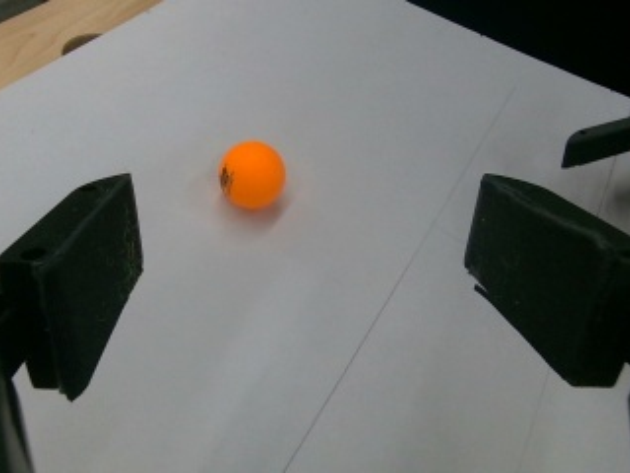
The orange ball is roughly 37 mm across.
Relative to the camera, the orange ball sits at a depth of 240 mm.
